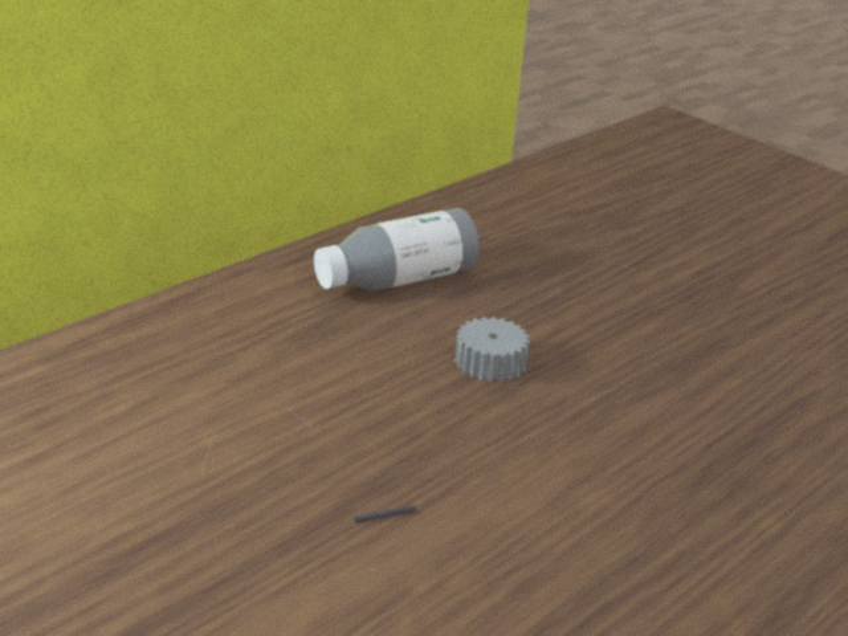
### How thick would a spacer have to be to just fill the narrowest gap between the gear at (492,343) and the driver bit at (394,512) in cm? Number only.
14.5

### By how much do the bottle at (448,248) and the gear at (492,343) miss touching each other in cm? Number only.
7.7

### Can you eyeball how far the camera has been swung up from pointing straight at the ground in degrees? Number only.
58

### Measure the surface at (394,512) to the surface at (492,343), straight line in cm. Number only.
17.2

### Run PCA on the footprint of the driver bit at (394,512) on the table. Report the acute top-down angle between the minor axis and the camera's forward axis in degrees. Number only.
20

